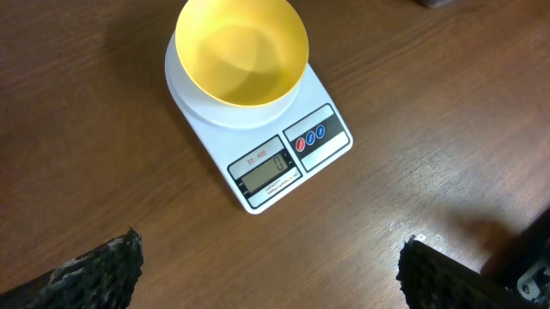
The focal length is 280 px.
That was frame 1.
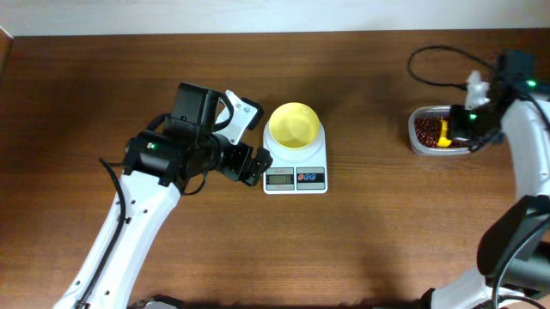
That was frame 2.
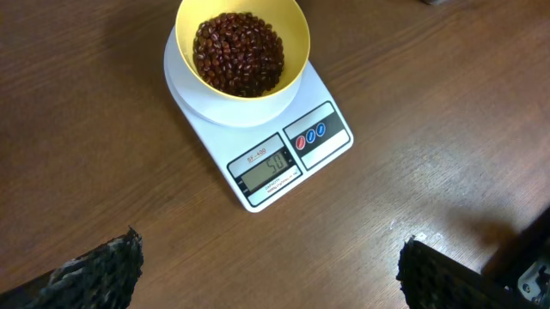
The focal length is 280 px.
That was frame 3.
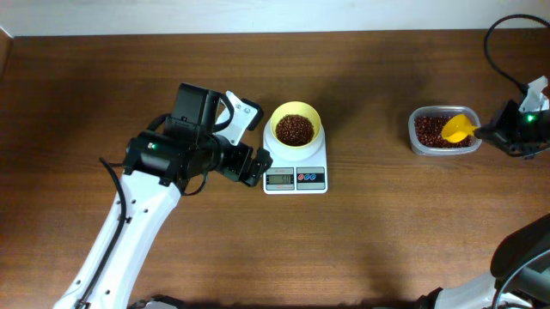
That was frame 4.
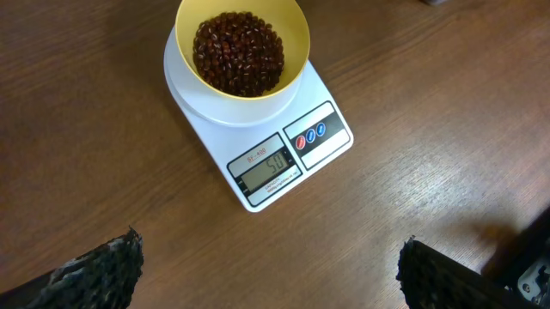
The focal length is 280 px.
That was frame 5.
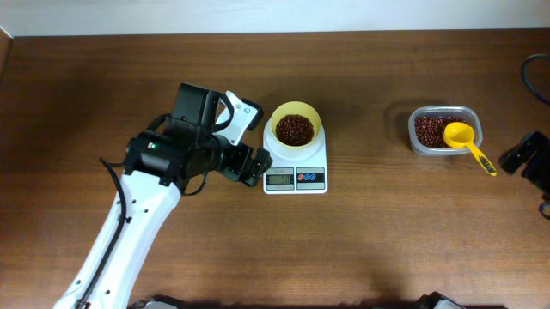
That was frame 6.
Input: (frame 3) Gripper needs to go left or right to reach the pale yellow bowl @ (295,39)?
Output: Right.
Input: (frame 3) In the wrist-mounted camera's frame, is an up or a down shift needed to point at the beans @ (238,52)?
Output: Up.
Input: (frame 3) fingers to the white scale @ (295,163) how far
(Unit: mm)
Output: ~221 mm.
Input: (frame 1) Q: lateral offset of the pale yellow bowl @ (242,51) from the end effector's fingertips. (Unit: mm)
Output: 35 mm left.
